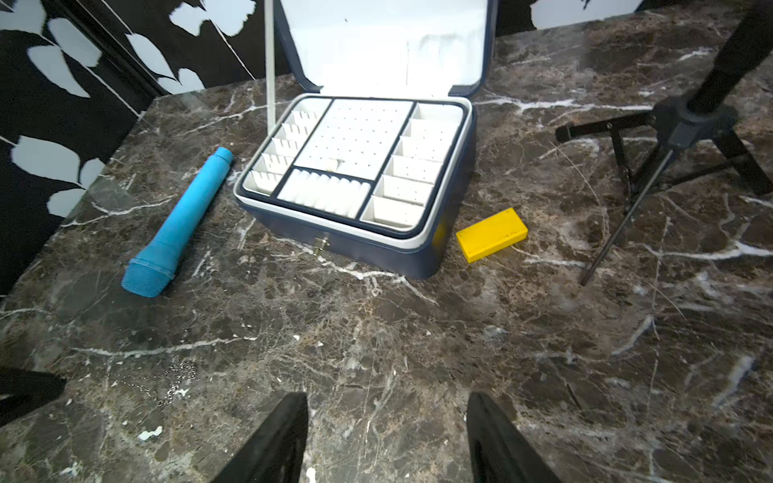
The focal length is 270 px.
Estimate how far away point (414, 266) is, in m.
0.242
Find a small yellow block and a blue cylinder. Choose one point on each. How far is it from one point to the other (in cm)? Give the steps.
Small yellow block: at (500, 230), depth ≈ 25.5 cm
Blue cylinder: at (151, 267), depth ≈ 33.4 cm
Offset across the image ≈ 39.9 cm
Depth offset = 33.4 - 25.5 = 7.9 cm
Total distance = sqrt(offset across the image^2 + depth offset^2) = sqrt(39.9^2 + 7.9^2) = 40.7 cm
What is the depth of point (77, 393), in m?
0.329
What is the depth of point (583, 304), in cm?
22.4
